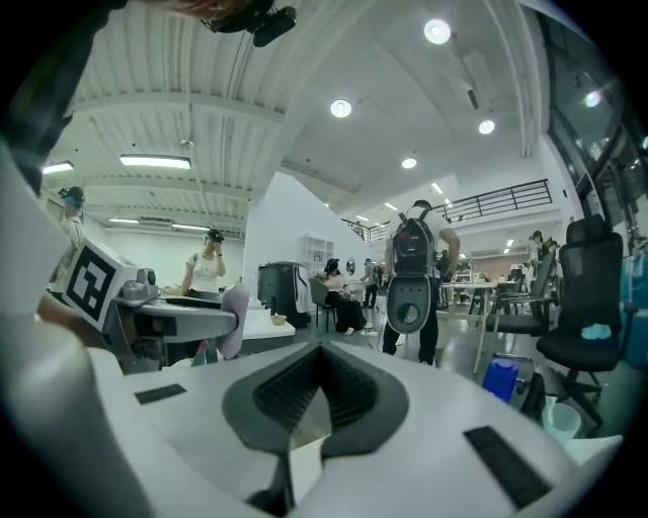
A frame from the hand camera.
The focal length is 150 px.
between the point at 400,168 and the point at 426,143 which is further from camera
=> the point at 400,168
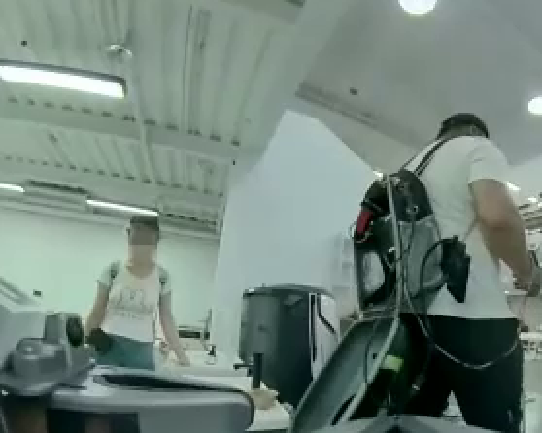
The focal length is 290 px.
between the point at 230,278 and the point at 171,136 which is further from camera
=> the point at 171,136
